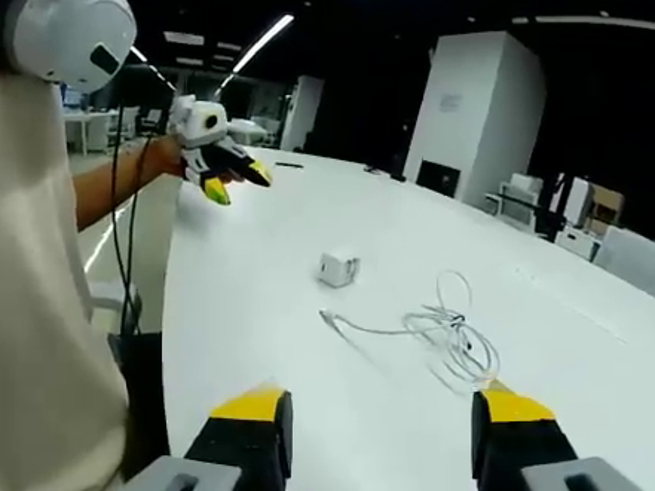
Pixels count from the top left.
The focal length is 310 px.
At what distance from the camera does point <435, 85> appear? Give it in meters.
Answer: The range from the camera to point <435, 85> is 2.864 m.
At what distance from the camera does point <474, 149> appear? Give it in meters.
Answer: The range from the camera to point <474, 149> is 2.551 m.
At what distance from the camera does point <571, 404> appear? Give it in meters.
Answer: The range from the camera to point <571, 404> is 0.199 m.
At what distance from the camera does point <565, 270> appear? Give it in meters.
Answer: The range from the camera to point <565, 270> is 0.647 m.
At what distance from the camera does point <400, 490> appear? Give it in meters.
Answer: The range from the camera to point <400, 490> is 0.134 m.
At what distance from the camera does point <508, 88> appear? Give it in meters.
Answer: The range from the camera to point <508, 88> is 2.373 m.
